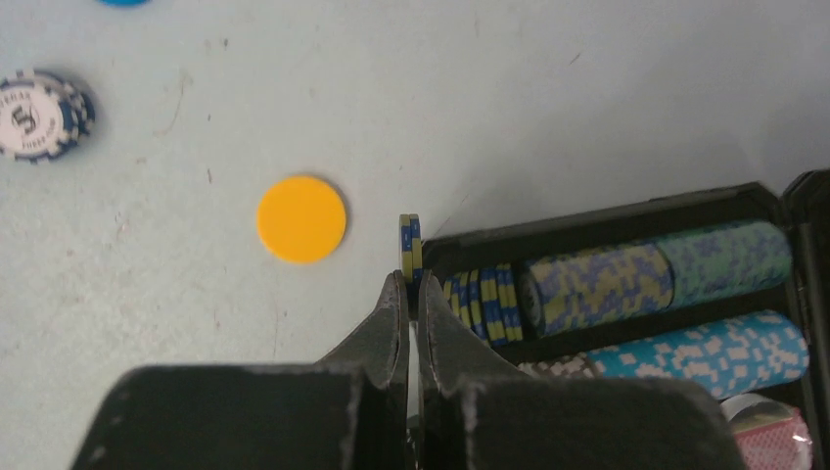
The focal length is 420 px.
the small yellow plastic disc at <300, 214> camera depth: 24.2cm
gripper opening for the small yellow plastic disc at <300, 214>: 5.0cm
